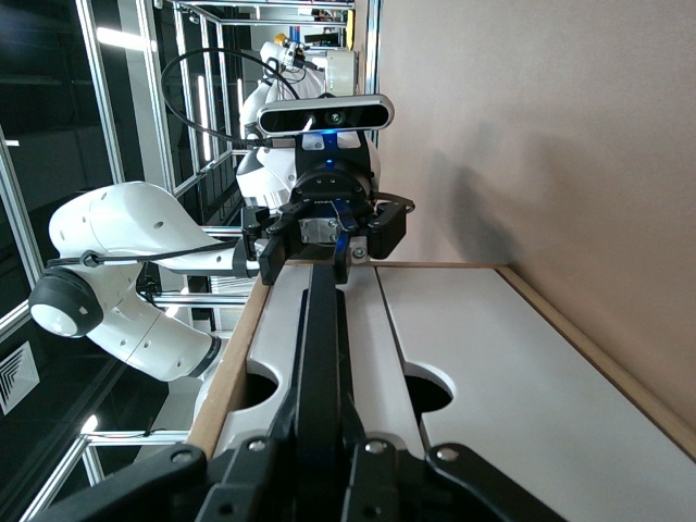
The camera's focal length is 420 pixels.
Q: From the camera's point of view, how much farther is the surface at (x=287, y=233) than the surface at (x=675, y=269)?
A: Compared with the surface at (x=675, y=269), the surface at (x=287, y=233) is farther from the lens by 11.8 centimetres.
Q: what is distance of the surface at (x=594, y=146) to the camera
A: Looking through the camera, the surface at (x=594, y=146) is about 23.9 centimetres away.
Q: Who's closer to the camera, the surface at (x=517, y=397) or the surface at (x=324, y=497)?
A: Out of the surface at (x=517, y=397) and the surface at (x=324, y=497), closest to the camera is the surface at (x=324, y=497).
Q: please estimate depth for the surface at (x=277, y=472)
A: Along the camera's viewing axis, the surface at (x=277, y=472) is 11.2 centimetres out.
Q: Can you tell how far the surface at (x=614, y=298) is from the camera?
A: From the viewpoint of this photo, the surface at (x=614, y=298) is 22.1 centimetres away.
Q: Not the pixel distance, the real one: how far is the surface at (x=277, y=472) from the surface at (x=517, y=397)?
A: The segment joining the surface at (x=277, y=472) and the surface at (x=517, y=397) has a length of 11.8 centimetres.
